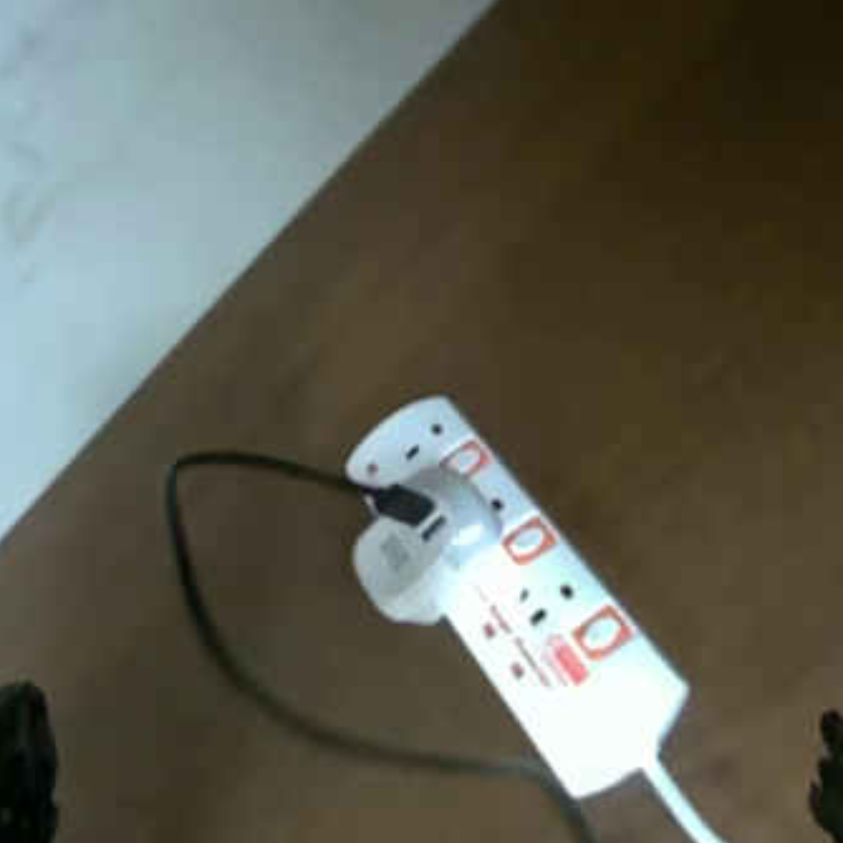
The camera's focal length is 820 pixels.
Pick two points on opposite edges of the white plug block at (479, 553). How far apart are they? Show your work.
Physical span ~ 20.8 cm
Endpoints: (376, 427), (648, 762)
Span in the image = sqrt((648 - 376)**2 + (762 - 427)**2) = 432 px
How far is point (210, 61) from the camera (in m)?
0.45
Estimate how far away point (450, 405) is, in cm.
42.5
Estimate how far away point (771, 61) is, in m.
0.43
